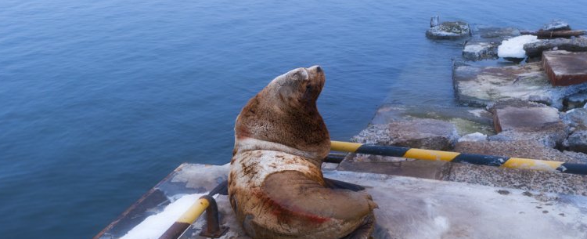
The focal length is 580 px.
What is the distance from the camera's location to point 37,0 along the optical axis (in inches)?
885

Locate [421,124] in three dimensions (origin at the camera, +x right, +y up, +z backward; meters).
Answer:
(1.64, -0.06, -7.36)

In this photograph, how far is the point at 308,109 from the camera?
4.46 m

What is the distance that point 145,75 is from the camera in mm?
14544

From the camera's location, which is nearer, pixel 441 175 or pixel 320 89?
pixel 320 89

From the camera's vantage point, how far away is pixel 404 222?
423 centimetres

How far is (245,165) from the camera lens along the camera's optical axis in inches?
166

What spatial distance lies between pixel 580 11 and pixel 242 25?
13972 millimetres

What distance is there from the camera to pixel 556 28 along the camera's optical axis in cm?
1577

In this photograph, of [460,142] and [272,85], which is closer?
[272,85]

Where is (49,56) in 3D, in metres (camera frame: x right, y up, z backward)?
(-6.52, 1.70, -15.80)

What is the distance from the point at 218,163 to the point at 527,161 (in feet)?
21.4

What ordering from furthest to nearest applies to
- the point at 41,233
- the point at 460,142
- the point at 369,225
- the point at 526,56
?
the point at 526,56, the point at 41,233, the point at 460,142, the point at 369,225

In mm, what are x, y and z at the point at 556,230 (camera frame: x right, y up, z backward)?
(1867, -791, -4058)

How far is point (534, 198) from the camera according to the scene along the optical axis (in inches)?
179

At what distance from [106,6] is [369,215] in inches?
795

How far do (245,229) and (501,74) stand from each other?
10.4 metres

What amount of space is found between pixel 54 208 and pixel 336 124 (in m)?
5.42

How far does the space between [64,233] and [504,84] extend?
29.4ft

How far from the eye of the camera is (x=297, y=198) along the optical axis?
12.4 ft

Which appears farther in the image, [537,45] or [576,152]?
[537,45]

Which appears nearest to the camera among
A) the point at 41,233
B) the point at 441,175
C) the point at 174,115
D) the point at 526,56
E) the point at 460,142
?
the point at 441,175

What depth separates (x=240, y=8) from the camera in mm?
22703
